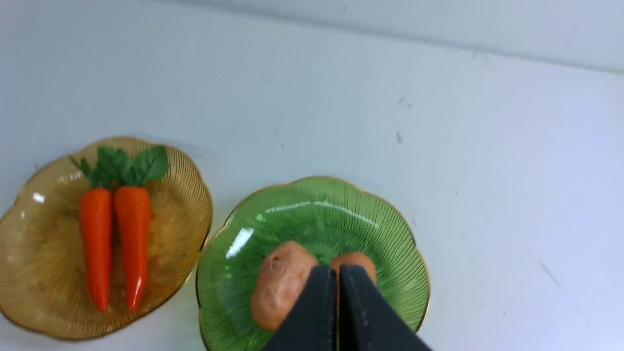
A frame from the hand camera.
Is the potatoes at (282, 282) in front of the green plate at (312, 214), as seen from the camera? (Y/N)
Y

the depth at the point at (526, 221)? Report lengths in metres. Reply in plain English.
Roughly 0.548 m.

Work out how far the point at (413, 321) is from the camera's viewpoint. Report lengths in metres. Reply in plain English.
The camera is 0.457 m from the point at (413, 321).

